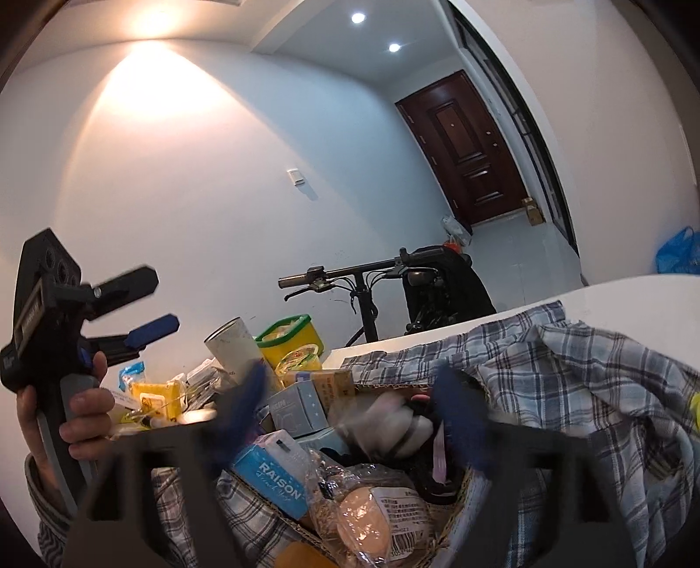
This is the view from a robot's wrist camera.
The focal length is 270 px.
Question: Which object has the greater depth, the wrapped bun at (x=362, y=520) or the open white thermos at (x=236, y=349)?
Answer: The open white thermos

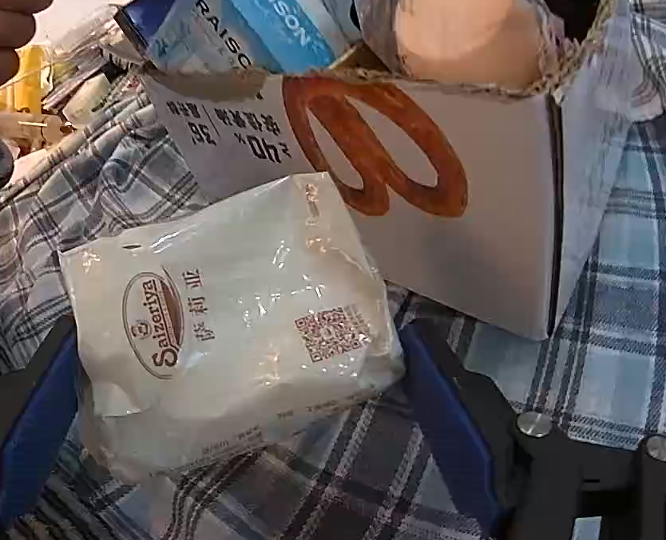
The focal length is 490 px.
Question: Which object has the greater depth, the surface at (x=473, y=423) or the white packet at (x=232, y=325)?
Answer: The white packet at (x=232, y=325)

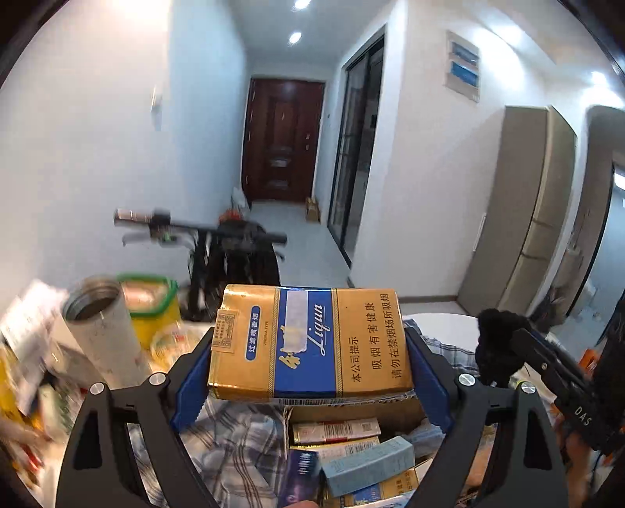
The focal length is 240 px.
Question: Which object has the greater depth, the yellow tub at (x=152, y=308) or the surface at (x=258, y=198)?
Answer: The surface at (x=258, y=198)

